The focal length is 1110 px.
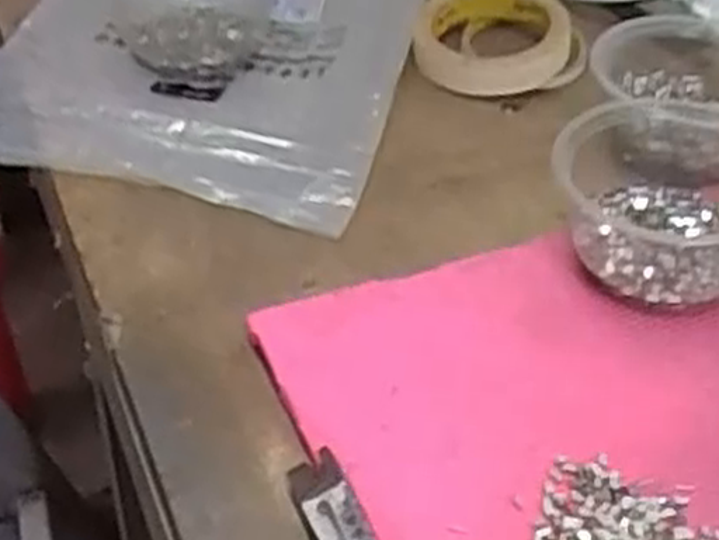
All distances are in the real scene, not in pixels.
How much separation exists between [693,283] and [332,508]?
0.655 feet

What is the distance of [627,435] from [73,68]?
1.252 ft

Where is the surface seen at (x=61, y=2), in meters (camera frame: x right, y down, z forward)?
(-0.182, -0.164, 0.694)

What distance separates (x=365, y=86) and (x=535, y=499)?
293 mm

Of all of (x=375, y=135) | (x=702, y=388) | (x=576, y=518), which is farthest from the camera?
(x=375, y=135)

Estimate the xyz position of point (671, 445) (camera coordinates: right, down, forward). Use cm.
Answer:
(12.9, 7.2, 45.0)

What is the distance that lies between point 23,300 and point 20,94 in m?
0.79

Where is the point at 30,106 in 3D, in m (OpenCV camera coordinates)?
(-0.183, -0.092, 0.639)

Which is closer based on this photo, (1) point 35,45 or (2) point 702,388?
(2) point 702,388

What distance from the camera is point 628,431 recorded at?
0.46 meters

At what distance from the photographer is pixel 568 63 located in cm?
67.0

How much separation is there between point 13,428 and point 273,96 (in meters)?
0.51

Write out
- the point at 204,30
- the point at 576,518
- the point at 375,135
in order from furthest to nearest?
the point at 204,30 > the point at 375,135 > the point at 576,518

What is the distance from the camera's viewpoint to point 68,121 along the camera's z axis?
24.82 inches

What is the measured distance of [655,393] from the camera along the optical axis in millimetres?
472

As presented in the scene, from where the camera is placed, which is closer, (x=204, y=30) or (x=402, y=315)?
(x=402, y=315)

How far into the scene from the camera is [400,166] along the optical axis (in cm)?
60.4

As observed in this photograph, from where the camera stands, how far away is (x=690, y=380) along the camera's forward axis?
479 millimetres

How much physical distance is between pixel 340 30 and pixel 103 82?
0.16 metres

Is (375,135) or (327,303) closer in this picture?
(327,303)

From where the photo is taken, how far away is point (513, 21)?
696 mm

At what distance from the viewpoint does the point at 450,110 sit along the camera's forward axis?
64.6 cm

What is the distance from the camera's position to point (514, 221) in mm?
585
